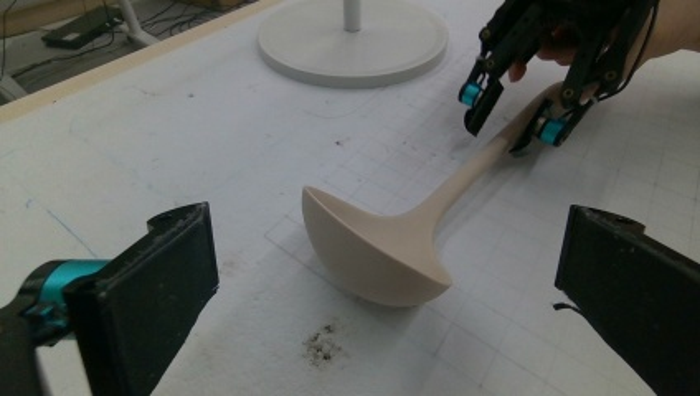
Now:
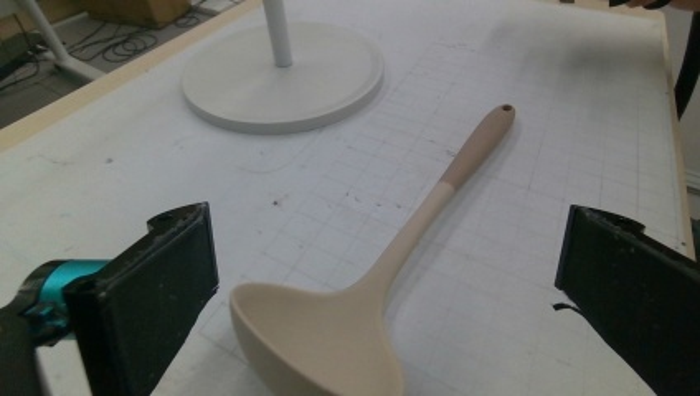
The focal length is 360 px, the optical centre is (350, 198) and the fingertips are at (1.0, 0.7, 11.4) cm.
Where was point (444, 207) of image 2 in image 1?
[493, 164]
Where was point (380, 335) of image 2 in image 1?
[429, 256]
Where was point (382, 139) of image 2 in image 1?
[441, 101]
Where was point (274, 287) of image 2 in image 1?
[338, 201]
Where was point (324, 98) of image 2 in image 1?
[389, 60]
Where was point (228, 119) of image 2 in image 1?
[299, 70]
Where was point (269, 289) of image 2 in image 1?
[334, 201]
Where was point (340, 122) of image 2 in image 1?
[403, 84]
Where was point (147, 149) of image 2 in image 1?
[224, 89]
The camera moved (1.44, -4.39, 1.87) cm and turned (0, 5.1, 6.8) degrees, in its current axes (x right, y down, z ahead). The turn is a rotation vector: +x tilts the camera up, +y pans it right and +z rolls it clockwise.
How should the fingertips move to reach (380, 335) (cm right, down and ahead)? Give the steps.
Same point in image 1: (429, 256)
Lens distortion: small
With the camera's turn undone = (429, 256) rotated by (0, -5.1, -6.8) degrees = (402, 247)
Shift in y = 247 − 335 = -88 px
Pixels from centre = 247 − 198 = 49 px
Depth = (focal length × move down − pixels from centre × move ahead) / shift = (360 × (-4.39) − 49 × 1.87) / (-88) = (-1580.4 − 91.63) / (-88) = -1672.03 / (-88) = 19.0 cm
Right of the camera = (x − centre x) × depth / focal length = (380 − 350) × 19.0 / 360 = 1.6 cm
Down from the camera = (y − centre y) × depth / focal length = (335 − 198) × 19.0 / 360 = 7.2 cm
Offset = (right, down, depth) − fingertips = (1.6, 7.2, 19.0) − (1.0, 0.7, 11.4) = (0.6, 6.5, 7.6) cm
Between the fingers? no
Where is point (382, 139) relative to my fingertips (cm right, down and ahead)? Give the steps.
Same point in image 1: (441, 101)
Lens distortion: small
With the camera's turn undone = (441, 101) rotated by (0, -5.1, -6.8) degrees = (396, 95)
Shift in y = 95 − 139 = -44 px
Pixels from centre = 95 − 198 = -103 px
Depth = (focal length × move down − pixels from centre × move ahead) / shift = (360 × (-4.39) − (-103) × 1.87) / (-44) = (-1580.4 − (-192.61)) / (-44) = -1387.79 / (-44) = 31.5 cm
Right of the camera = (x − centre x) × depth / focal length = (382 − 350) × 31.5 / 360 = 2.8 cm
Down from the camera = (y − centre y) × depth / focal length = (139 − 198) × 31.5 / 360 = -5.2 cm
Offset = (right, down, depth) − fingertips = (2.8, -5.2, 31.5) − (1.0, 0.7, 11.4) = (1.8, -5.9, 20.1) cm
Between the fingers? no
